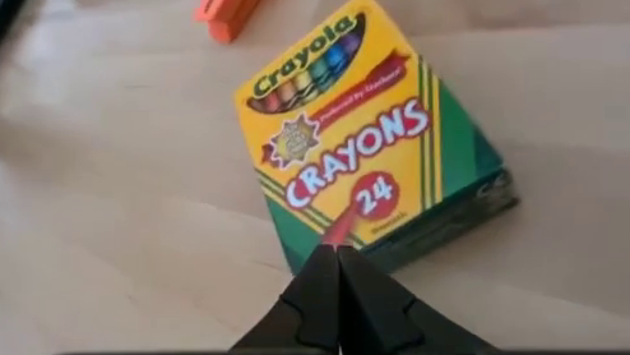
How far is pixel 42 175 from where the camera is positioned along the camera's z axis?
0.31 m

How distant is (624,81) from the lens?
5.25 inches

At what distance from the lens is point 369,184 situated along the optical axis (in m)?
0.13

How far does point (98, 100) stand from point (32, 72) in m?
0.16

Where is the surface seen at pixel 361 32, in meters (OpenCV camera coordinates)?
(0.017, -0.054, 0.158)

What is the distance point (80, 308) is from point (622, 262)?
24.7cm

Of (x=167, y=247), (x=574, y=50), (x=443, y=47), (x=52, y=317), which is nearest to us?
(x=574, y=50)

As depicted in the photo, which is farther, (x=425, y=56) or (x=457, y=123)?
(x=425, y=56)

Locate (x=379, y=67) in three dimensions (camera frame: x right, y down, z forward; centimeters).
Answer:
(2.2, -3.9, 14.7)

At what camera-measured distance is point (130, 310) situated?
0.20 metres

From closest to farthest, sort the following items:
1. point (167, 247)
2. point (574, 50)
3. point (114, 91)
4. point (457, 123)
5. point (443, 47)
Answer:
point (457, 123) → point (574, 50) → point (443, 47) → point (167, 247) → point (114, 91)

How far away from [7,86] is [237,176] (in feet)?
1.24

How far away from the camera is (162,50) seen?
0.944 feet

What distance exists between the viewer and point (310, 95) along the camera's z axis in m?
0.16

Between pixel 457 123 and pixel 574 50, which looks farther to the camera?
pixel 574 50

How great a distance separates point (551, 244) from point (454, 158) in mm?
40

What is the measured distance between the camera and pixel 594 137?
0.13 m

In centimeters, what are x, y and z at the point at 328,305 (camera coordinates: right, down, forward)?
(0.2, 2.2, 7.1)

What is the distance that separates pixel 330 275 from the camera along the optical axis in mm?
85

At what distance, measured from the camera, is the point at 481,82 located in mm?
158

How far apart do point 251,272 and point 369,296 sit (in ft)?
0.35

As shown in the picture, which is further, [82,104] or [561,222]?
[82,104]

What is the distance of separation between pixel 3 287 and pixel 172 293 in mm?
171
